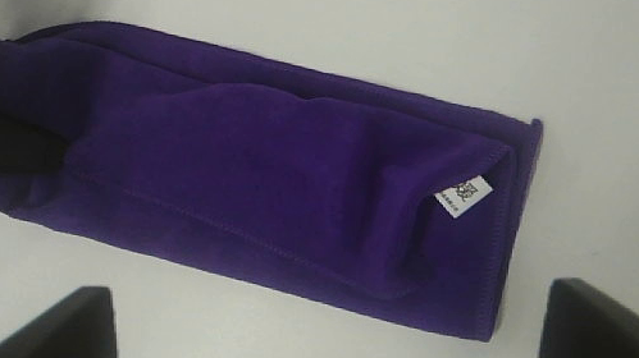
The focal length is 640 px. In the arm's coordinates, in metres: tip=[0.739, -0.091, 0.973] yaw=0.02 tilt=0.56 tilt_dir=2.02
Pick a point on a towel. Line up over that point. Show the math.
Towel: pixel (263, 179)
Where the gripper would land: (420, 284)
Error right in the picture ≈ -0.083 m
Error up in the picture ≈ 0.054 m
Picture right, in the arm's axes = (cos(yaw), sin(yaw)) = (cos(0.02), sin(0.02)) = (1.000, 0.020)
Picture up, in the arm's axes = (-sin(yaw), cos(yaw)) = (-0.020, 1.000)
Move = error right × picture right + error up × picture up = -0.083 × (1.000, 0.020) + 0.054 × (-0.020, 1.000) = (-0.084, 0.052) m
New position = tip + move = (0.739, -0.091) + (-0.084, 0.052) = (0.655, -0.039) m
Length of the move = √((-0.084)² + 0.052²) = 0.099 m
Already lined up (within 0.02 m)? 0.099 ≥ 0.02, so no
